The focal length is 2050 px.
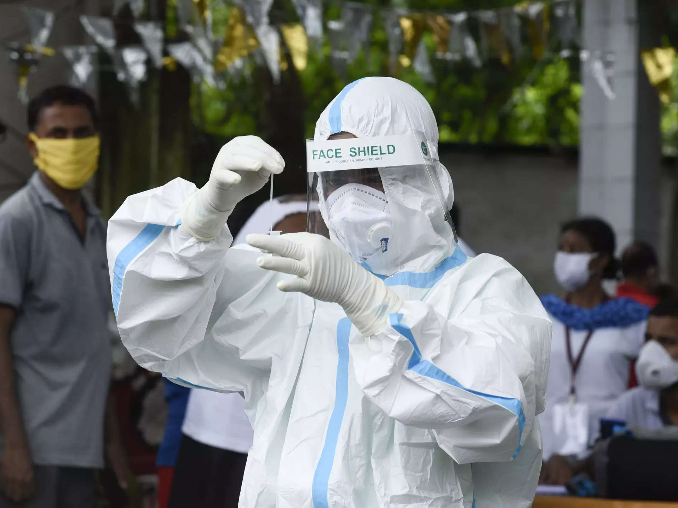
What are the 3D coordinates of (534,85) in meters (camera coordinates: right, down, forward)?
(2.52, -2.18, 26.41)

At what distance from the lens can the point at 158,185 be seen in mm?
14584

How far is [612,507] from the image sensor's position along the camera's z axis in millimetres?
7371

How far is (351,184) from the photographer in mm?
4566

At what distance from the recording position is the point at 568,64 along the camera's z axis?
78.8 feet

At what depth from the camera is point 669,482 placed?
310 inches

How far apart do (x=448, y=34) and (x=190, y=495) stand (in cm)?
553

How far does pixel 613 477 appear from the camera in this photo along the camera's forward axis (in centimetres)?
816

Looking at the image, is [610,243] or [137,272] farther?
[610,243]

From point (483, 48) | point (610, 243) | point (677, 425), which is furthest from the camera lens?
point (483, 48)

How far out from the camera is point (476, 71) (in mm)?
24415

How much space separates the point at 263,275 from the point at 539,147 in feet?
65.6

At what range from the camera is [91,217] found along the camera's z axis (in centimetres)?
868

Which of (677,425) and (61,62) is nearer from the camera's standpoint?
(677,425)

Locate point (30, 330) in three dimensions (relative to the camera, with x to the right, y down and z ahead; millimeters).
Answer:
(-1193, 296, 7919)

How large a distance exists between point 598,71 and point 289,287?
31.3 ft

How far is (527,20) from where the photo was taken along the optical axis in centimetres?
1257

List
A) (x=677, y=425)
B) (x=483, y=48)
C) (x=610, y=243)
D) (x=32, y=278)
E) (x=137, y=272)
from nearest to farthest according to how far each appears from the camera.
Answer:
(x=137, y=272)
(x=32, y=278)
(x=677, y=425)
(x=610, y=243)
(x=483, y=48)

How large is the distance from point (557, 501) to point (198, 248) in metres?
3.44

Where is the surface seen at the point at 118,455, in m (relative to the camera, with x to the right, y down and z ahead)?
(-0.93, 0.85, 8.61)

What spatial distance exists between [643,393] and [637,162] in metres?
5.58

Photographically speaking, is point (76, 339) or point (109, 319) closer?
point (76, 339)

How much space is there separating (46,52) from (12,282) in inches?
148
